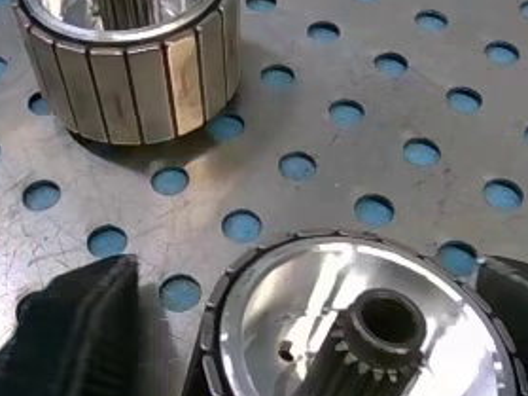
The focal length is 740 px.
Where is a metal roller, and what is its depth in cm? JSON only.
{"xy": [125, 8], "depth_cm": 11.4}
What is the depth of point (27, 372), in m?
0.078
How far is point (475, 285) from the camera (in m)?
0.109
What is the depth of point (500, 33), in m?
0.141
